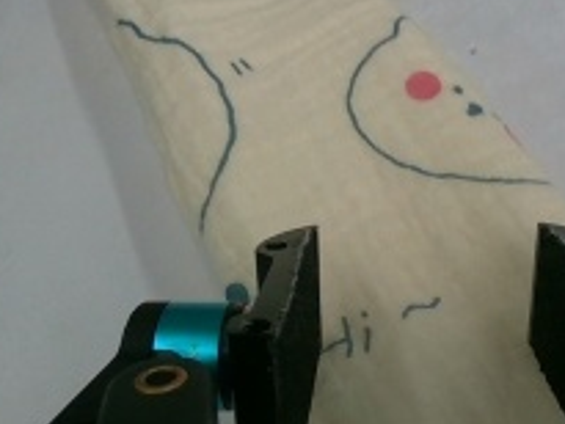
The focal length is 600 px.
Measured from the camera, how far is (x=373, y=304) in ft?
0.336

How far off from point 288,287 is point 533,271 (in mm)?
48

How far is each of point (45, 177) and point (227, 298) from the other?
8.0 centimetres

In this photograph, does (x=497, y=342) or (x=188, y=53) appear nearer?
(x=497, y=342)

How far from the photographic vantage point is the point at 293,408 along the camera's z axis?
76mm

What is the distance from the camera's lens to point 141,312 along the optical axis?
0.272ft

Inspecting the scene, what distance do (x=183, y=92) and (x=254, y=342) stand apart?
4.43 inches

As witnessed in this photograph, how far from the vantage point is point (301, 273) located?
8.6cm

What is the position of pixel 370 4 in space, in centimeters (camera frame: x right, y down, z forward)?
(2.5, -5.8, 16.9)

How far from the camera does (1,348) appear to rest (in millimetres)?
149

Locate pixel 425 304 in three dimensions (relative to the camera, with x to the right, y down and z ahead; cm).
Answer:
(2.5, 1.6, 10.0)

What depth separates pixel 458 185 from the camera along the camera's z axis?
118 millimetres

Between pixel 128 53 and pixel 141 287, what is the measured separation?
0.077m

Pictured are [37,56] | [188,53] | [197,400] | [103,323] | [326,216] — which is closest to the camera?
[197,400]

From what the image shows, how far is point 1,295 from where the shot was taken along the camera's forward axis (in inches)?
6.21

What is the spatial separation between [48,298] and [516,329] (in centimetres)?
11.2

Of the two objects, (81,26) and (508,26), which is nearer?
(508,26)

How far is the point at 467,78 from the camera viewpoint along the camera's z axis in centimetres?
14.8

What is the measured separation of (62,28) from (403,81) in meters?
0.125

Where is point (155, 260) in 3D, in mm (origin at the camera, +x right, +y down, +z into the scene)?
(-30, 12, 150)

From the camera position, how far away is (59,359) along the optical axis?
0.468ft

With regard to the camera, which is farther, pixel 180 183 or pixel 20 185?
pixel 20 185

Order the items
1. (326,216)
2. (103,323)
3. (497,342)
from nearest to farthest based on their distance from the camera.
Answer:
(497,342), (326,216), (103,323)
